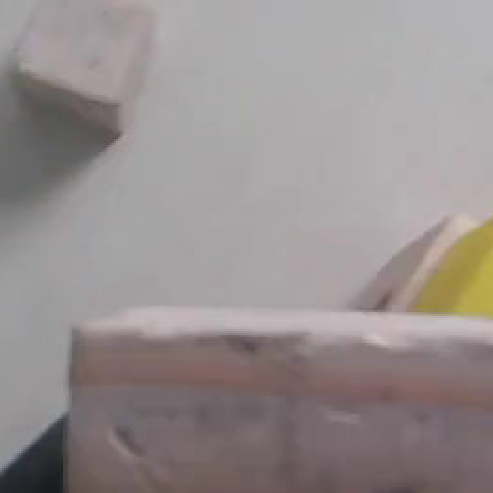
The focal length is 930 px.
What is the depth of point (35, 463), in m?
0.10
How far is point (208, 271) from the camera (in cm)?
36.5
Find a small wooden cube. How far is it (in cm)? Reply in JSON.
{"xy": [84, 44], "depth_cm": 33.5}
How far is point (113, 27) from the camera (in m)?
0.34
